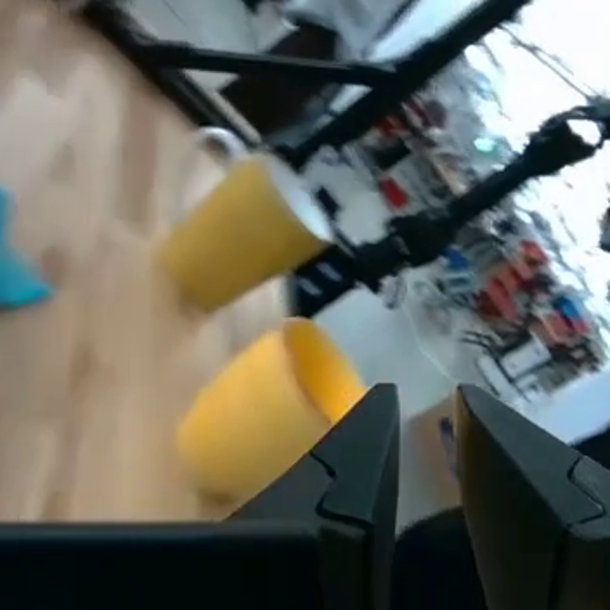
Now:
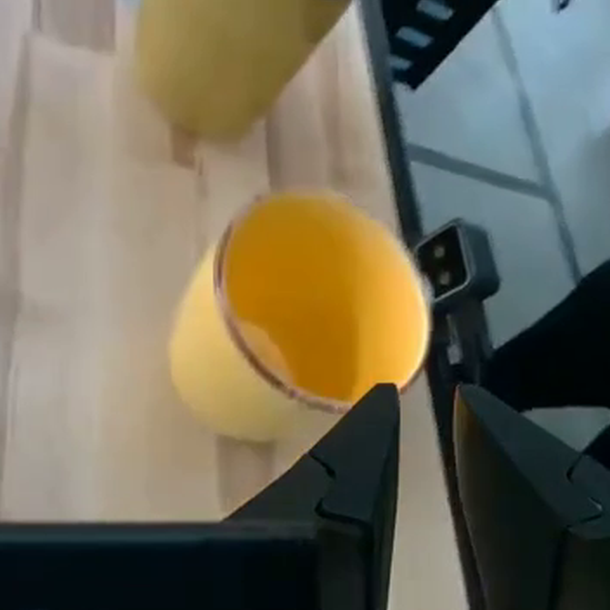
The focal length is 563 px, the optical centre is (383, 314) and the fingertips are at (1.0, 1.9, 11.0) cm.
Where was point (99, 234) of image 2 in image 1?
[135, 341]
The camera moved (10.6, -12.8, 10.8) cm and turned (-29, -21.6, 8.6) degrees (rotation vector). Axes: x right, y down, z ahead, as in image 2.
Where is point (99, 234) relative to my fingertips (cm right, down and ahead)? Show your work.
Same point in image 1: (135, 341)
Lens distortion: small
Without the rotation = (135, 341) rotated by (29, 21.6, -8.6) degrees = (338, 68)
Disparity in x = 338 - 99 = 239 px
Pixels from centre = 338 - 383 = -45 px
Depth = (focal length * move right - pixels from centre * move ahead) / disparity = (563 * 10.6 - (-45) * 10.8) / 239 = (5967.8 - (-486)) / 239 = 6453.8 / 239 = 27.0 cm
Right of the camera = (x - centre x) * depth / focal length = (99 - 383) * 27.0 / 563 = -13.6 cm
Down from the camera = (y - centre y) * depth / focal length = (234 - 314) * 27.0 / 563 = -3.8 cm
Offset = (right, down, depth) - fingertips = (-13.6, -3.8, 27.0) - (1.0, 1.9, 11.0) = (-14.6, -5.7, 16.0) cm
Between the fingers? no
